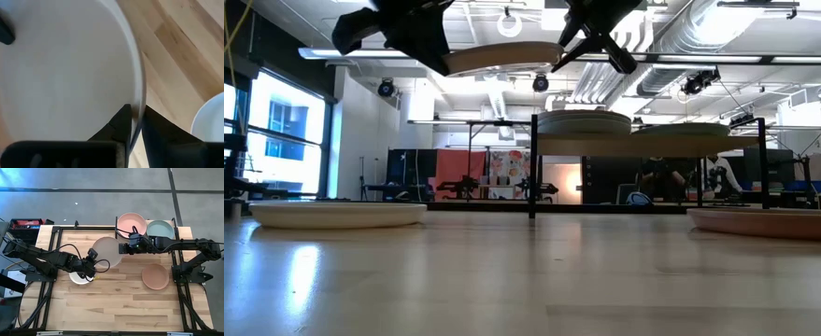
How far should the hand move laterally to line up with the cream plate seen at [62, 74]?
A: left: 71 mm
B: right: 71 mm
A: left: 71 mm

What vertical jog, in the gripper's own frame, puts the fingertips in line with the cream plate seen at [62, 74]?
up: 15 mm

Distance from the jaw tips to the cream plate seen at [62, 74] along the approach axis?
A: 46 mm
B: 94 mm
A: 46 mm

